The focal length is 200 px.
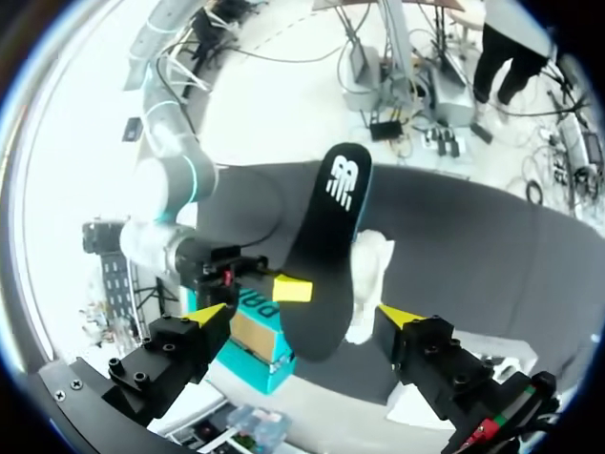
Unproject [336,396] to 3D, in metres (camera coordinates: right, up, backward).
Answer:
(0.289, -1.450, -1.257)

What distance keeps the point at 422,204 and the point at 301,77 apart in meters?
1.653

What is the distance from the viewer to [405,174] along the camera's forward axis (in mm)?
434

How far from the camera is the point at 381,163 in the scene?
106.8 centimetres

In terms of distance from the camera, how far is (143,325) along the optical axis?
7.155ft

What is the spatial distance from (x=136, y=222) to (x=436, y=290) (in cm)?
63.6

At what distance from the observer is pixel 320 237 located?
204mm

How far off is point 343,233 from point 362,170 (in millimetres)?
68

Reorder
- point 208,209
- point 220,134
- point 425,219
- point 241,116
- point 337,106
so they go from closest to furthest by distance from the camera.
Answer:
point 425,219, point 208,209, point 337,106, point 241,116, point 220,134

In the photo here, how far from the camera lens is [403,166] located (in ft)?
3.278

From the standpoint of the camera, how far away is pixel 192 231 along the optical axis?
281 mm

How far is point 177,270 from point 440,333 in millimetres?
290

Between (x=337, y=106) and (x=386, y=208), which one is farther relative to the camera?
(x=337, y=106)

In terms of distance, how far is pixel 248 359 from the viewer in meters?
0.601

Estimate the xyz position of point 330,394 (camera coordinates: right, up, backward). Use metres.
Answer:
(0.241, -1.441, -1.280)

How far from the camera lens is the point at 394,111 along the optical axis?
98.2 centimetres

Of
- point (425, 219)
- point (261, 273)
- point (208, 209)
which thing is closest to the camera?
point (261, 273)

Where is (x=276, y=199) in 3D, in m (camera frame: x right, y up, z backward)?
(-0.080, 0.083, -0.609)

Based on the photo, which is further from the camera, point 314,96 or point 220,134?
point 220,134

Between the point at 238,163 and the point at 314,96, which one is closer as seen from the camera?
the point at 314,96

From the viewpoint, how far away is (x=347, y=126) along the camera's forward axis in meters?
1.158

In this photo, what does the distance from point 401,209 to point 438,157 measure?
77.1cm

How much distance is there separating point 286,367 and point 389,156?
113.5 cm
